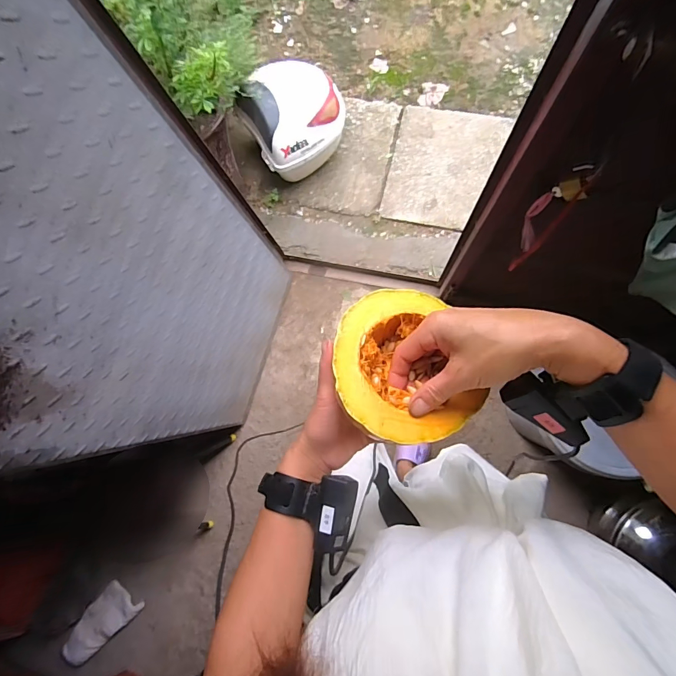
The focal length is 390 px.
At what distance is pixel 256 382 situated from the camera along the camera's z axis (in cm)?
145.1

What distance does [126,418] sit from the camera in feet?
2.44

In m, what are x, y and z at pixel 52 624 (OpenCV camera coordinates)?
(-1.023, 1.026, 1.346)

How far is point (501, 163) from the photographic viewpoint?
0.66 metres

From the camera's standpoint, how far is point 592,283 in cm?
132.9

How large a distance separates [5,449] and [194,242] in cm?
47.9

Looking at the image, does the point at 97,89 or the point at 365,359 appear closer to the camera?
the point at 365,359

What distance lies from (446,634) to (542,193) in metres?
0.66

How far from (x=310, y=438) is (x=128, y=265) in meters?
0.46

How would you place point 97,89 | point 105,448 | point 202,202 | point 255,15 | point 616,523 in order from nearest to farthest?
1. point 97,89
2. point 105,448
3. point 202,202
4. point 616,523
5. point 255,15

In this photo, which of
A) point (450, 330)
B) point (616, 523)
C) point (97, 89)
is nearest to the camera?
point (450, 330)

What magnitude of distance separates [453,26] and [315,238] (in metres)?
1.24

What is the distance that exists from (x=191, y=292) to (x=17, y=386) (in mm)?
396

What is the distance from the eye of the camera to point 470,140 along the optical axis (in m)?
1.57

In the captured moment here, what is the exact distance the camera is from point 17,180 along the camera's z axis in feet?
1.45

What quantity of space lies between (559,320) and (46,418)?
26.20 inches

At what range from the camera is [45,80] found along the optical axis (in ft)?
1.45

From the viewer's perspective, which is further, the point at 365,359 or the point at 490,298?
the point at 490,298

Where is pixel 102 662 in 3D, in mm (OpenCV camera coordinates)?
(-842, 1164, 1344)

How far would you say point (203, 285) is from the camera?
2.915ft

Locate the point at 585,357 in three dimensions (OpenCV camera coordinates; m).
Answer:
(0.162, 0.013, 0.256)

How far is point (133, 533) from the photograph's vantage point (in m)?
1.44

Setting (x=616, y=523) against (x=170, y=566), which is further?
(x=170, y=566)
